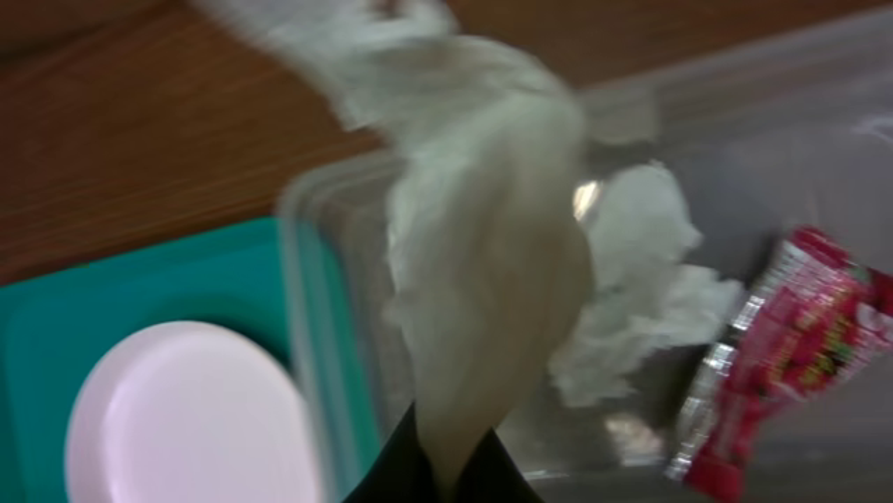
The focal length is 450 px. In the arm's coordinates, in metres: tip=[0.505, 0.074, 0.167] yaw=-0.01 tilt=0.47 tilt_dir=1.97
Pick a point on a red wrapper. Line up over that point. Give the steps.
Red wrapper: pixel (814, 322)
Where the gripper would land: (501, 312)
Offset right in the picture: about 0.150 m
Offset up in the picture: about 0.002 m
Picture right, in the arm's axes = (cos(yaw), sin(yaw)) = (cos(-0.01), sin(-0.01)) = (1.000, -0.010)
Picture up, in the arm's axes = (-sin(yaw), cos(yaw)) = (0.010, 1.000)
Move = offset right * picture right + offset up * picture up = 0.150 * (1.000, -0.010) + 0.002 * (0.010, 1.000) = (0.150, 0.001) m
Goal = tip + move = (0.505, 0.074) + (0.150, 0.001) = (0.655, 0.075) m
Distance to move = sqrt(0.150^2 + 0.001^2) = 0.150 m
Lined up to begin with (within 0.02 m)? 0.150 >= 0.02, so no
